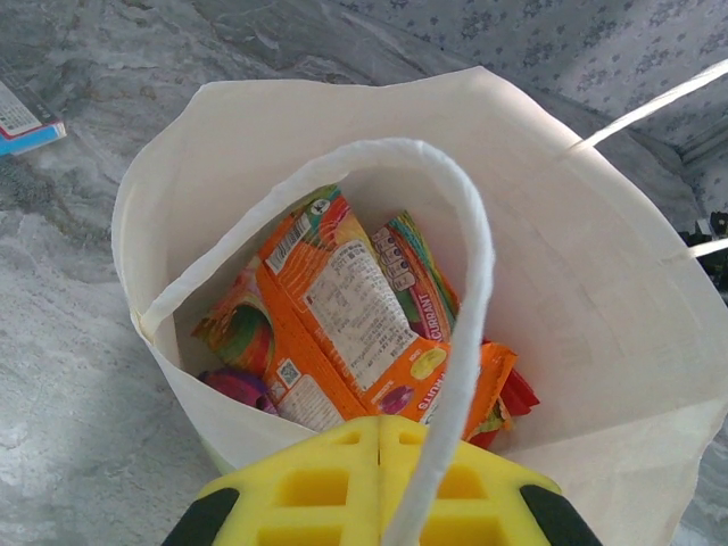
Input: hey which is further back, point column 621, row 79 or point column 610, row 183
Output: point column 621, row 79
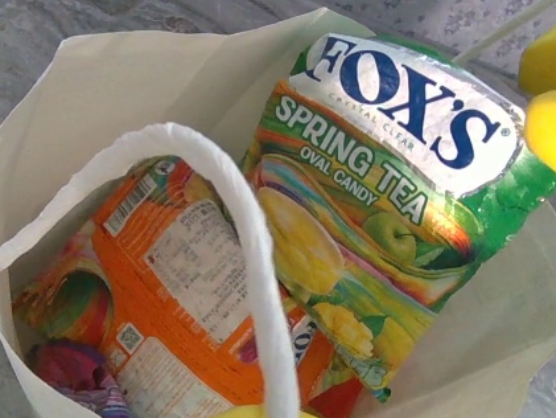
Input: hey which is further back, point column 159, row 257 or point column 384, row 340
Output: point column 159, row 257
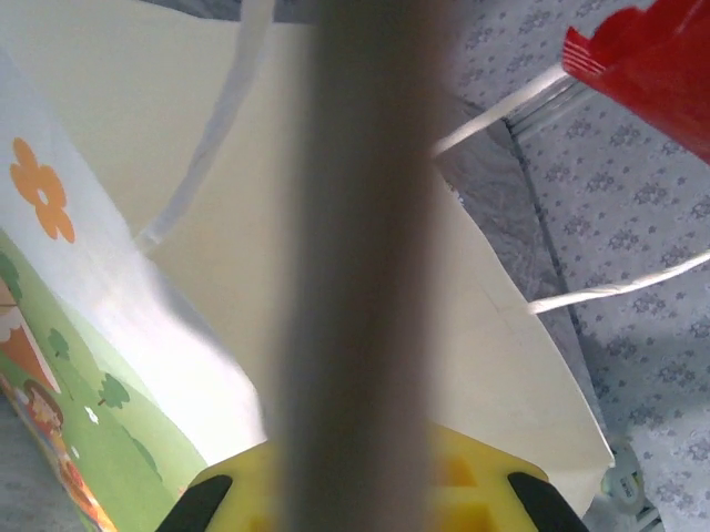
Input: hey which is further back, point column 658, row 154 or point column 498, row 483
Output: point column 658, row 154
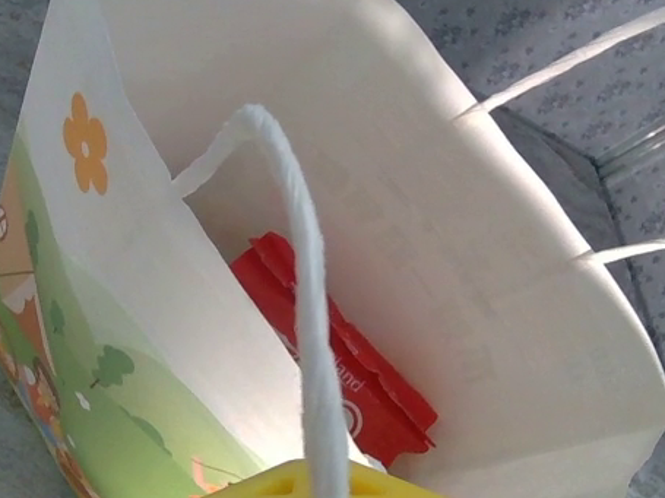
Input: hey which is further back, point column 551, row 154 or point column 548, row 435
Output: point column 551, row 154
